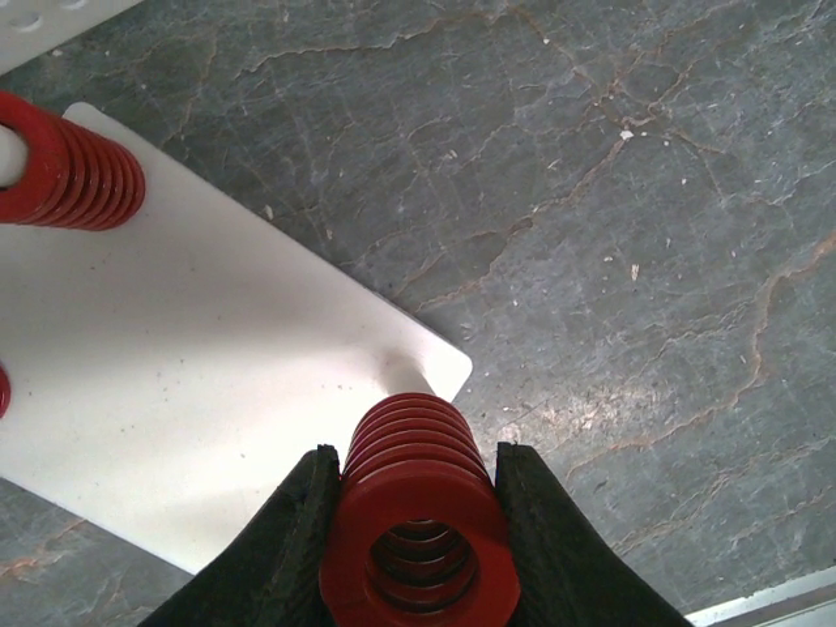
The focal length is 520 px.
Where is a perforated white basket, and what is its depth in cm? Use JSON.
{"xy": [35, 38], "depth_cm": 15.9}
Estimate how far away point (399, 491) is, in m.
0.083
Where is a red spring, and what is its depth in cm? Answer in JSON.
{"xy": [419, 554], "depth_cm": 9.6}
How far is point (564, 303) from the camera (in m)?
0.213
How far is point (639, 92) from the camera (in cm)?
20.6
